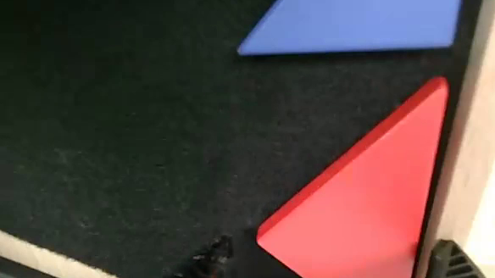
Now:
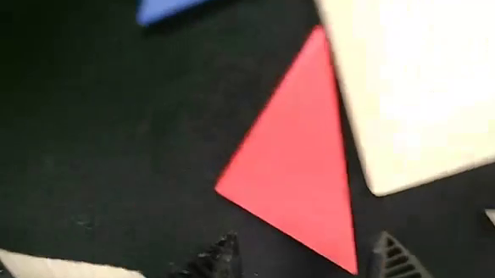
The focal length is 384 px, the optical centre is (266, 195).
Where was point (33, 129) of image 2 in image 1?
[57, 114]
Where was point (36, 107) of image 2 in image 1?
[68, 91]
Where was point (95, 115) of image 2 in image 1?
[140, 125]
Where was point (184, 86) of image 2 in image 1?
[260, 130]
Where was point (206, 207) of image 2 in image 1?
[232, 253]
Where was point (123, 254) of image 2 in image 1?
[121, 266]
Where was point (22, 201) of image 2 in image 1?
[20, 182]
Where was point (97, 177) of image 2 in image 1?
[118, 188]
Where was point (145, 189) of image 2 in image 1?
[170, 216]
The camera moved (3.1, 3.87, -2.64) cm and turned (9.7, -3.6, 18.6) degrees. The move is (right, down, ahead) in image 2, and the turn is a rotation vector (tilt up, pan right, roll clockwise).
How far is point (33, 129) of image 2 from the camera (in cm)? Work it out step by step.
In image 1: (57, 114)
Lens distortion: small
Corrected for the turn = (57, 114) rotated by (-9.7, 3.6, -18.6) degrees = (84, 244)
Disparity in y = 244 - 129 = 115 px
Pixels from centre = 244 - 195 = 49 px
Depth = (focal length × move down - pixels from centre × move ahead) / disparity = (384 × 3.87 - 49 × (-2.64)) / 115 = (1486.08 - (-129.36)) / 115 = 1615.44 / 115 = 14.0 cm
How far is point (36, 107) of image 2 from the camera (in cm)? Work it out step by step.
In image 1: (68, 91)
Lens distortion: small
Corrected for the turn = (68, 91) rotated by (-9.7, 3.6, -18.6) degrees = (89, 220)
Disparity in y = 220 - 107 = 113 px
Pixels from centre = 220 - 195 = 25 px
Depth = (focal length × move down - pixels from centre × move ahead) / disparity = (384 × 3.87 - 25 × (-2.64)) / 113 = (1486.08 - (-66)) / 113 = 1552.08 / 113 = 13.7 cm
